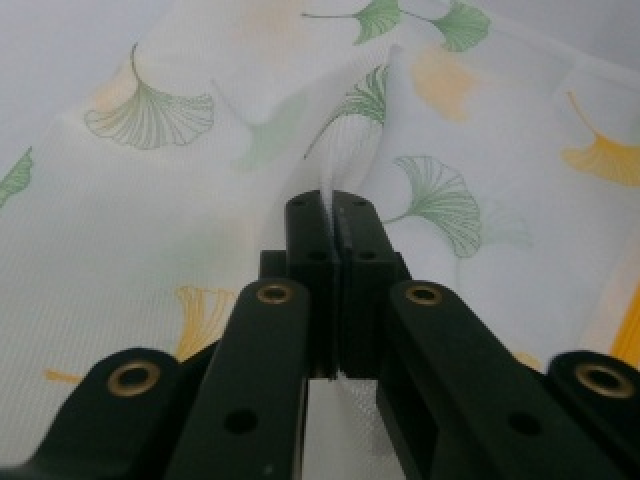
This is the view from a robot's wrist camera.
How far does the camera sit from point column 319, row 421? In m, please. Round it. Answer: ~0.13 metres
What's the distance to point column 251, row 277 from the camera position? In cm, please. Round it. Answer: ~16 centimetres
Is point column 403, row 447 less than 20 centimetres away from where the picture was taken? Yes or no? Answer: yes
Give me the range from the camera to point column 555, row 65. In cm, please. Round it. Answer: ~25 centimetres
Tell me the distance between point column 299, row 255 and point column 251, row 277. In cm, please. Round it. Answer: ~8 centimetres
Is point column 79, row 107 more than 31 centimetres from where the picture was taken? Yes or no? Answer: no
